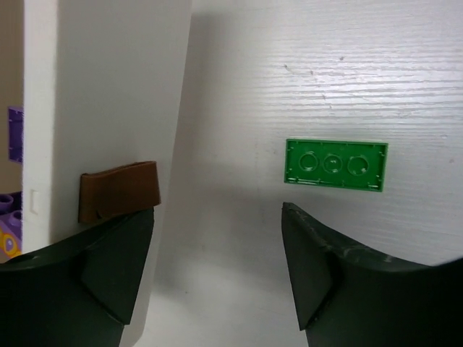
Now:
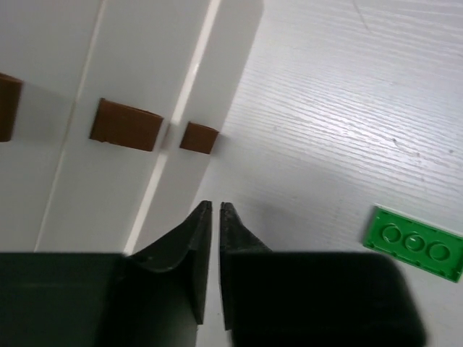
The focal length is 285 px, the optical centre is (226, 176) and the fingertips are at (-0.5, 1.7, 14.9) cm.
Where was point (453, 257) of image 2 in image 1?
[372, 166]
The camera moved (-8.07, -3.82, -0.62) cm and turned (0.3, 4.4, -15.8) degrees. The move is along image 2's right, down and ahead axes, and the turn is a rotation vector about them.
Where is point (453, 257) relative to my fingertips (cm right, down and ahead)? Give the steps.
Match in image 1: (372, 166)
Lens distortion: small
Without the rotation = (372, 166) rotated by (-0.3, -4.4, 15.8) degrees = (343, 204)
Parallax in x = 343 - 453 = -110 px
Pixels from centre = 343 - 226 = 117 px
Depth = (focal length * move right - pixels from centre * move ahead) / parallax = (285 * (-8.07) - 117 * (-0.62)) / (-110) = (-2299.95 - (-72.54)) / (-110) = -2227.41 / (-110) = 20.2 cm
Right of the camera: about 16.3 cm
Down from the camera: about 5.9 cm
From the fingertips = (right, down, depth) - fingertips = (16.3, 5.9, 20.2) - (-0.5, 1.7, 14.9) = (16.8, 4.2, 5.3) cm
Between the fingers? no
